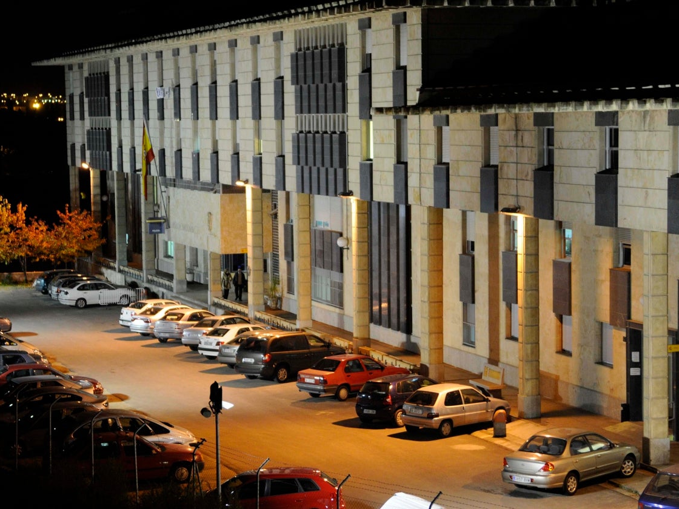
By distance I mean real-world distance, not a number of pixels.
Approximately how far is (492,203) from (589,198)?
4.70 metres

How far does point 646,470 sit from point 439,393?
599cm

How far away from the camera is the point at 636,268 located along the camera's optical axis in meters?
33.8

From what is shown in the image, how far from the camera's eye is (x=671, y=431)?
106ft

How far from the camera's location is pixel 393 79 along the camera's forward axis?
133 ft

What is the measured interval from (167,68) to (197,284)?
13.0 metres

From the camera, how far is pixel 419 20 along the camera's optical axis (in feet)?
127

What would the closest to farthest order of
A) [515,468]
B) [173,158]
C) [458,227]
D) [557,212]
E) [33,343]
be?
1. [515,468]
2. [557,212]
3. [458,227]
4. [33,343]
5. [173,158]

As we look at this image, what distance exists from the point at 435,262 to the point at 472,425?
7040mm

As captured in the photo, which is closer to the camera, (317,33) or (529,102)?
(529,102)

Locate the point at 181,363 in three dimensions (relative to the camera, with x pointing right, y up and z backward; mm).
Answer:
(-6042, -4164, -45903)

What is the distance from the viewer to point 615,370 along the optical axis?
3516 centimetres

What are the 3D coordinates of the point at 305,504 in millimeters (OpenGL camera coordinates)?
(-667, -4872, -23375)

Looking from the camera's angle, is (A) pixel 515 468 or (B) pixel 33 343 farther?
(B) pixel 33 343

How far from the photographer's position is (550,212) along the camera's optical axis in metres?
32.4

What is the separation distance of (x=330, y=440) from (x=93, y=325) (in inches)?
1047

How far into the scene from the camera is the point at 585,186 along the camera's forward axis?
3082cm

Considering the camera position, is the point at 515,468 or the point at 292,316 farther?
the point at 292,316

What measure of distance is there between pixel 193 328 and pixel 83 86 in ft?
113

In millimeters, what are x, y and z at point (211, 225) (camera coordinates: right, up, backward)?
(-6268, 1437, -58653)

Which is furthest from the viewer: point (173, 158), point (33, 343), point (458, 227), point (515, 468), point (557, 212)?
point (173, 158)

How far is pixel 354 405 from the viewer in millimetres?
37500

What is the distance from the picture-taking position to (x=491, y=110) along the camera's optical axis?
33.5 m
